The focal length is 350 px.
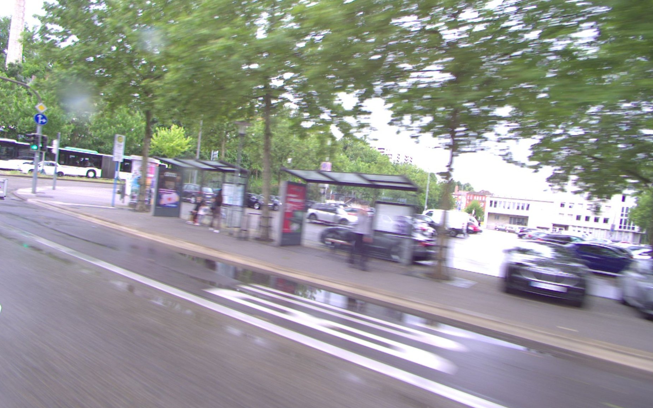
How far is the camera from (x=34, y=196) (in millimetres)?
18278

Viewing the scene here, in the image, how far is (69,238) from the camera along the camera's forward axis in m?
9.04

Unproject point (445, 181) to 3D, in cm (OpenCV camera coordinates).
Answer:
(349, -62, 1025)

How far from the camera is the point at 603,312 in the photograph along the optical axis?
8294mm

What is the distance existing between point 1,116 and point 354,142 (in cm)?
4172

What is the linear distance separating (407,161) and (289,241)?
57.1 metres

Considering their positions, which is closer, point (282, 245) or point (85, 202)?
point (282, 245)

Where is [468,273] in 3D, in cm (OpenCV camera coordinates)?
(527, 249, 1282)

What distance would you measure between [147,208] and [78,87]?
24.0 feet

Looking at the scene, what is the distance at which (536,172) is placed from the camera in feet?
58.2

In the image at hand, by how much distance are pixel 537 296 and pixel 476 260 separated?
7.94 meters

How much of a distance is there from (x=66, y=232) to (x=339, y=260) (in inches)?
311

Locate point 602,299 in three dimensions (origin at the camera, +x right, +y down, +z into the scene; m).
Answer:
(8.94, 2.99, 11.19)

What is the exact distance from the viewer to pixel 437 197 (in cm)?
7680

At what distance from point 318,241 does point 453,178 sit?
853cm

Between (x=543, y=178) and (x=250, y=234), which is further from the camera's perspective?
(x=543, y=178)

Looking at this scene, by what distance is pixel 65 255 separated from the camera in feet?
23.0

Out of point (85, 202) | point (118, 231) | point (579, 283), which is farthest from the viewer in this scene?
point (85, 202)

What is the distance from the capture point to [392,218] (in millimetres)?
11925

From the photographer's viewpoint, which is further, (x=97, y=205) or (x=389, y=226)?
(x=97, y=205)

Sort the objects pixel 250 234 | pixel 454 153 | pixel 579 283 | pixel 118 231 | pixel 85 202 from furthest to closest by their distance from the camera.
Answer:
pixel 85 202 → pixel 250 234 → pixel 118 231 → pixel 454 153 → pixel 579 283

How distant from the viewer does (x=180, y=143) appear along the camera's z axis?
43877 millimetres

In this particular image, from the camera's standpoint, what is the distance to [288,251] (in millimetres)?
11845
